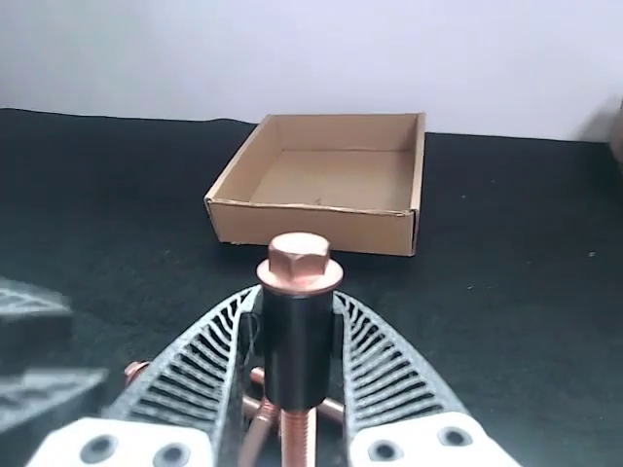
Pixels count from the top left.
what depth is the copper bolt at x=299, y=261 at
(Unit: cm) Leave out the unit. 11.0
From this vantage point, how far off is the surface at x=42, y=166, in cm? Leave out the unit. 54.4
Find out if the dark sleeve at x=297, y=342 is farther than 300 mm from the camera nope
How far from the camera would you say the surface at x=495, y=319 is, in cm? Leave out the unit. 27.0
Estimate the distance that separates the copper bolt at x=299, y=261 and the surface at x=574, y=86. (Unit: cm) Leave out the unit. 39.2
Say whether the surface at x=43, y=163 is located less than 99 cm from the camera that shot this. yep
